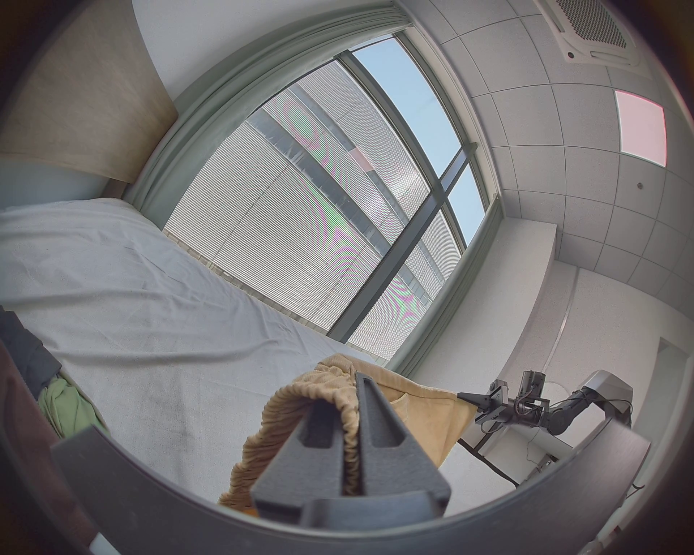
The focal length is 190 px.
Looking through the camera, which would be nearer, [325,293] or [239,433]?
[239,433]

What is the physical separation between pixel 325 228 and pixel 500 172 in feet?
7.449

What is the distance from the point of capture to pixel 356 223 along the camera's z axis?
4.370ft

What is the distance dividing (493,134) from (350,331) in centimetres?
248.9

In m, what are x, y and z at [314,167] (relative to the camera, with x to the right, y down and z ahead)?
(-0.197, -0.693, 1.061)

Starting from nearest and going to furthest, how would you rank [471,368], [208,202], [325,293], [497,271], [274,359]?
[274,359] → [208,202] → [325,293] → [471,368] → [497,271]

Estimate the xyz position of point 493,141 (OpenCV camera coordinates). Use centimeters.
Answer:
(161.9, -150.0, 140.2)

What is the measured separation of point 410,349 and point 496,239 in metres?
1.888

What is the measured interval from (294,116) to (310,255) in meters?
0.900

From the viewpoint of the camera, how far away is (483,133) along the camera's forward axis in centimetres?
137.8

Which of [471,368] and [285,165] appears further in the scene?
[471,368]

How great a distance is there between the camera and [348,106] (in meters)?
1.028

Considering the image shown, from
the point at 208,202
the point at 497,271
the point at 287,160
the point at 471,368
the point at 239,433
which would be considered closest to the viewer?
the point at 239,433

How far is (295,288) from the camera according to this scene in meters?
1.224

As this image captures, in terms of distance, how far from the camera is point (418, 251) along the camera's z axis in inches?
64.12

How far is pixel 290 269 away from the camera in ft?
3.842

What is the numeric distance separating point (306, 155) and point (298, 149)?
6.5 cm

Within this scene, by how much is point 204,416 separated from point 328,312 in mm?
1206

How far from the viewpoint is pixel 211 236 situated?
2.849 ft

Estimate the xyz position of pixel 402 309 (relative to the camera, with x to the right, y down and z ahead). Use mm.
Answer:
(537, 295, 1720)

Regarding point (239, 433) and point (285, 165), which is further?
point (285, 165)

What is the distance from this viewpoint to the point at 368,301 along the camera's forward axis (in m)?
1.425

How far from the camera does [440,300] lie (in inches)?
70.05
